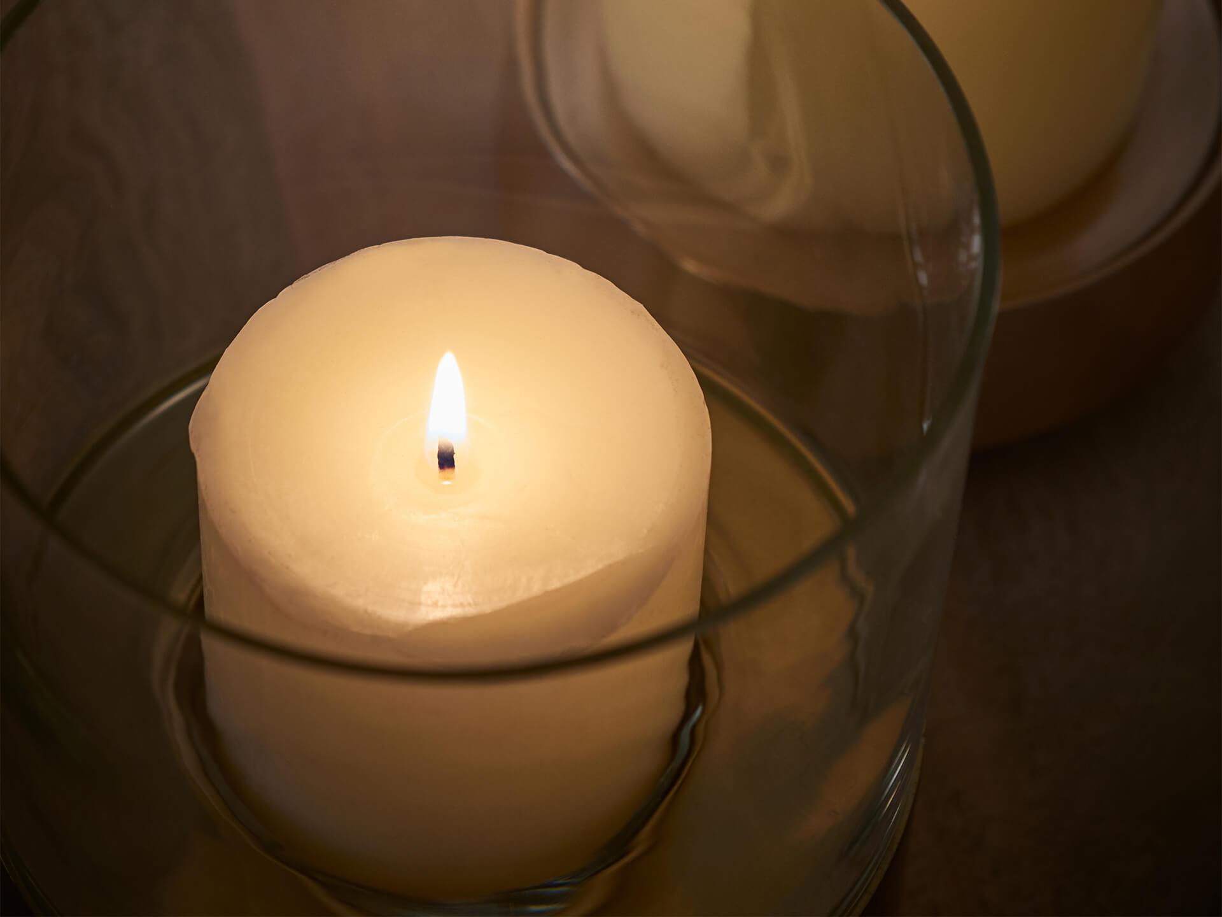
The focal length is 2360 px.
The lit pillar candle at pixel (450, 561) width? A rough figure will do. Best guess: 3 inches.
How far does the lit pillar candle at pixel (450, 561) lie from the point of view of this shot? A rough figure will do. Looks like 13 inches.
